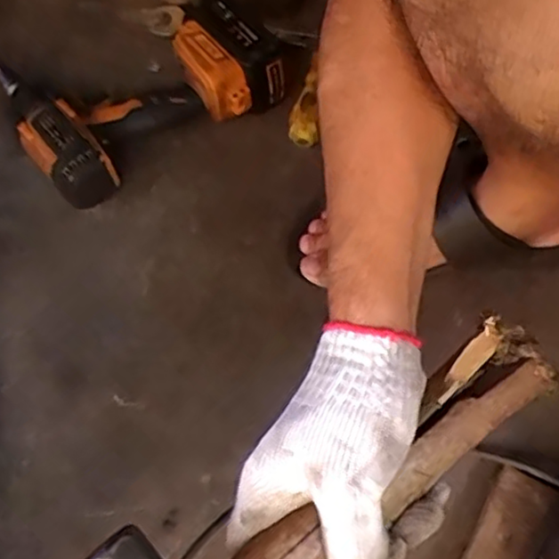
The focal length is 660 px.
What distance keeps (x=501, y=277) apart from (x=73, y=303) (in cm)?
38.2

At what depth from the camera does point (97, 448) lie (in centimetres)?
53.0

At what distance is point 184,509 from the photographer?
51.0 centimetres

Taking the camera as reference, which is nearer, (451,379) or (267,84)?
(451,379)

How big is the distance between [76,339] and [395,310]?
0.345 m

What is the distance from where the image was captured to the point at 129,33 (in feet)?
2.478

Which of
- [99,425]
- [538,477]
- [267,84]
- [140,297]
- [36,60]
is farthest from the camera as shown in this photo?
[36,60]

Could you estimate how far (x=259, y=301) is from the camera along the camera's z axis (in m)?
0.584

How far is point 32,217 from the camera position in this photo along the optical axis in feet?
2.149

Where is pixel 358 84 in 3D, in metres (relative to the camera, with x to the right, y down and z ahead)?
(0.043, -0.106, 0.358)

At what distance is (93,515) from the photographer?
510 millimetres

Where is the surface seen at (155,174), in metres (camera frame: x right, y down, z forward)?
(-0.122, -0.104, 0.655)

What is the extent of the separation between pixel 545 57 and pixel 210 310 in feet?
1.318

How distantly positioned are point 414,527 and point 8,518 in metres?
0.327

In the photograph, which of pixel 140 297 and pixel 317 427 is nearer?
pixel 317 427

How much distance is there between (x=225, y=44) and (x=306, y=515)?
1.542 ft

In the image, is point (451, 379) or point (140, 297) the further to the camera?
point (140, 297)

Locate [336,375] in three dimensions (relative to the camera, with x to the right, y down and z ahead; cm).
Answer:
(2.7, 4.5, 31.6)

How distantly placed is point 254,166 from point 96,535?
35.9 cm

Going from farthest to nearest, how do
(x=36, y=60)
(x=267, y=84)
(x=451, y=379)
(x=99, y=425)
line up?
(x=36, y=60) > (x=267, y=84) > (x=99, y=425) > (x=451, y=379)

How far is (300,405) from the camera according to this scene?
0.324 meters

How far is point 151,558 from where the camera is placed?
1.021 feet

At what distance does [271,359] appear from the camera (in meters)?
0.561
